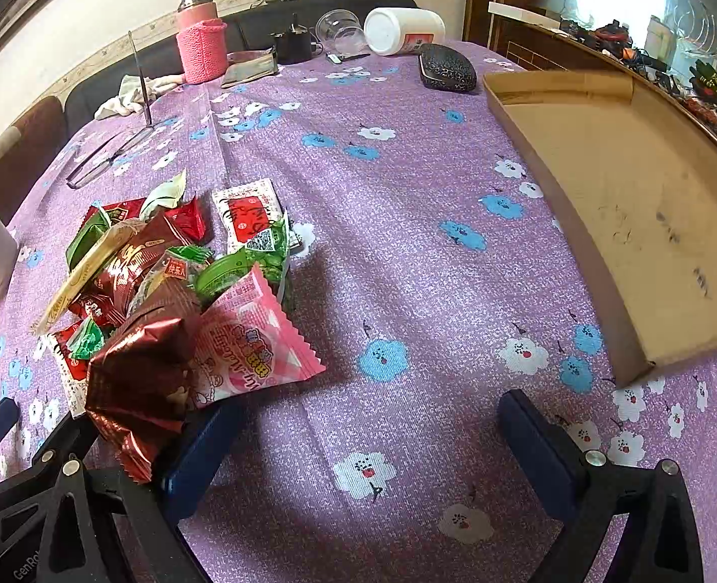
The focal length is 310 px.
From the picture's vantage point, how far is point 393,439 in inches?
3.99

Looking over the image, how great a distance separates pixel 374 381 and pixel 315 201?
10.7cm

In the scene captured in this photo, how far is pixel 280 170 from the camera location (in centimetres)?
19.0

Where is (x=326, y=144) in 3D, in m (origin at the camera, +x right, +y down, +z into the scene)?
(-0.024, -0.106, 0.204)

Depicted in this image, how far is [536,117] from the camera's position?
0.700 ft

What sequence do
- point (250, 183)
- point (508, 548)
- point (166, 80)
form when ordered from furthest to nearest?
point (166, 80), point (250, 183), point (508, 548)

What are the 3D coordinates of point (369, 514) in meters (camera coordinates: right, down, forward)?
(0.003, 0.076, 0.086)

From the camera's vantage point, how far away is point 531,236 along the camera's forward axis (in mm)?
156

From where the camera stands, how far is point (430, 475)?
9.3cm

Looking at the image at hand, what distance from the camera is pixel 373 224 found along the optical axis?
160 millimetres

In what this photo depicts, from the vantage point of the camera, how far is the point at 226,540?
0.079 meters

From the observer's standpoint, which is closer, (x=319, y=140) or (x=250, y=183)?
(x=250, y=183)

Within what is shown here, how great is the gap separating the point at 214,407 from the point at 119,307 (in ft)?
0.269

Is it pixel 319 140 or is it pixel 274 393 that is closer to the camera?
pixel 274 393

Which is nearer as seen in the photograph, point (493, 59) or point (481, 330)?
point (481, 330)

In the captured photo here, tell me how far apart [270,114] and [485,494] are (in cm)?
30.2

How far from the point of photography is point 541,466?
67 millimetres

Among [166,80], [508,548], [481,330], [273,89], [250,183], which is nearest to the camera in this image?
[508,548]

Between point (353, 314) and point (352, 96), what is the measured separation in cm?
24.4

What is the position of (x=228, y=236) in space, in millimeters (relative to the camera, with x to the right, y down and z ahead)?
(-69, -29, 152)

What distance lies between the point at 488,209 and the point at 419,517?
6.39 inches

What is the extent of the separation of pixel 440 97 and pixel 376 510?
33.4 cm

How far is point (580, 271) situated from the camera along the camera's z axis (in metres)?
0.138
